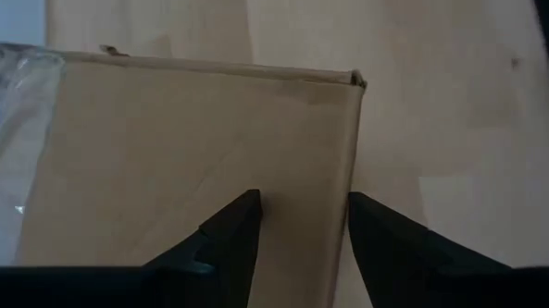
- Is the spot at pixel (63, 39) in excess of 70cm from the lens?
- No.
- Is the spot at pixel (145, 116) in excess of 6cm from the lens?
- Yes.
- Is the spot at pixel (58, 93) in excess of 20cm from the lens?
- No.
